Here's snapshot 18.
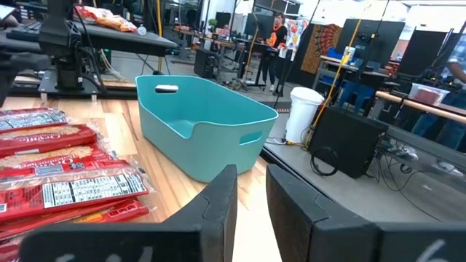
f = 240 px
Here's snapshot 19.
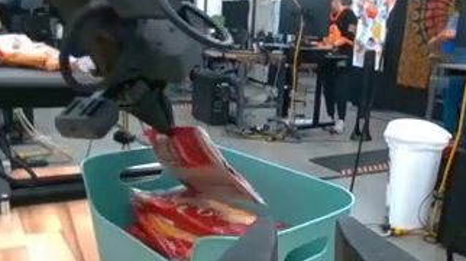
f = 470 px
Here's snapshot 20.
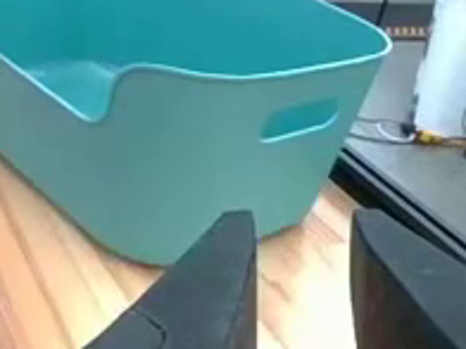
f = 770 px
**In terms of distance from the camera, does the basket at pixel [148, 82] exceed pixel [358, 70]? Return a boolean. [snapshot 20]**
False

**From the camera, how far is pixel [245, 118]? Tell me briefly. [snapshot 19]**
Pixel [245, 118] lies at roughly 5.05 m from the camera.

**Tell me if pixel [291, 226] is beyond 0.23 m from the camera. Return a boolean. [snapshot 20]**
True

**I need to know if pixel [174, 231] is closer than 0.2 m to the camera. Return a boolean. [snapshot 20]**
False

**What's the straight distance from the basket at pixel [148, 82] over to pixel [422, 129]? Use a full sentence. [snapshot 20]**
A straight line from the basket at pixel [148, 82] to pixel [422, 129] would be 2.62 m long.

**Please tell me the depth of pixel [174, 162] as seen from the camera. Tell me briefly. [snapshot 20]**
Pixel [174, 162] lies at roughly 0.37 m from the camera.

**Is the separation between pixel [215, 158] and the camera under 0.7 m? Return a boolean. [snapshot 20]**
True

